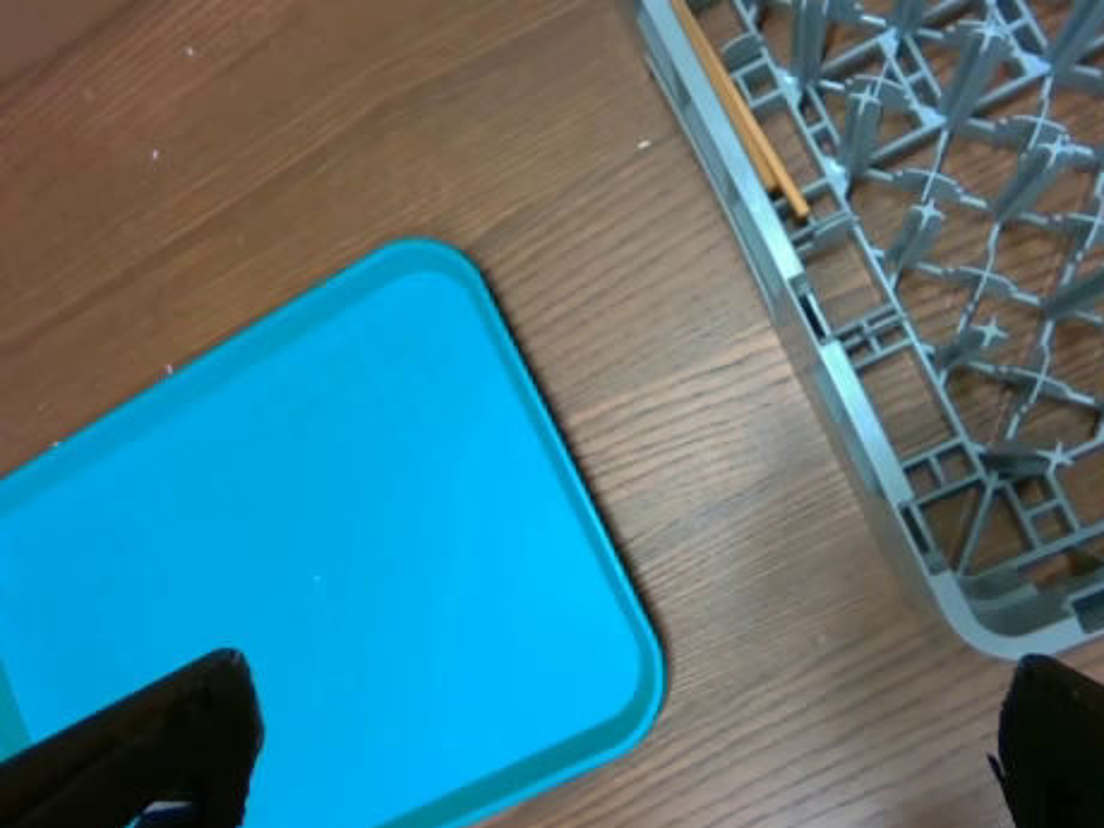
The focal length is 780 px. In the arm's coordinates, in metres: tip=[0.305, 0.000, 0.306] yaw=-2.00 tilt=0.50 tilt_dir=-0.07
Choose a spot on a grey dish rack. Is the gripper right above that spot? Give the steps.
Grey dish rack: at (1095, 366)
Where the gripper would land: (744, 501)
Gap right in the picture ≈ 0.165 m
Gap up in the picture ≈ 0.068 m
Picture right, in the arm's axes = (cos(yaw), sin(yaw)) = (cos(-2.00), sin(-2.00)) = (-0.416, -0.909)
Picture up, in the arm's axes = (-sin(yaw), cos(yaw)) = (0.909, -0.416)
Move = gap right × picture right + gap up × picture up = 0.165 × (-0.416, -0.909) + 0.068 × (0.909, -0.416) = (-0.007, -0.178) m
Goal = tip + move = (0.305, 0.000) + (-0.007, -0.178) = (0.298, -0.178) m
Length of the move = √((-0.007)² + (-0.178)²) = 0.178 m
Lined up (within 0.02 m)? 0.178 ≥ 0.02, so no
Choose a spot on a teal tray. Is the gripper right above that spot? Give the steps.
Teal tray: at (322, 512)
Where the gripper would land: (744, 501)
Gap right in the picture ≈ -0.243 m
Gap up in the picture ≈ -0.012 m
Picture right, in the arm's axes = (cos(yaw), sin(yaw)) = (cos(-2.00), sin(-2.00)) = (-0.416, -0.909)
Picture up, in the arm's axes = (-sin(yaw), cos(yaw)) = (0.909, -0.416)
Move = gap right × picture right + gap up × picture up = -0.243 × (-0.416, -0.909) + (-0.012) × (0.909, -0.416) = (0.090, 0.226) m
Goal = tip + move = (0.305, 0.000) + (0.090, 0.226) = (0.395, 0.226) m
Length of the move = √(0.090² + 0.226²) = 0.243 m
Lined up (within 0.02 m)? 0.243 ≥ 0.02, so no
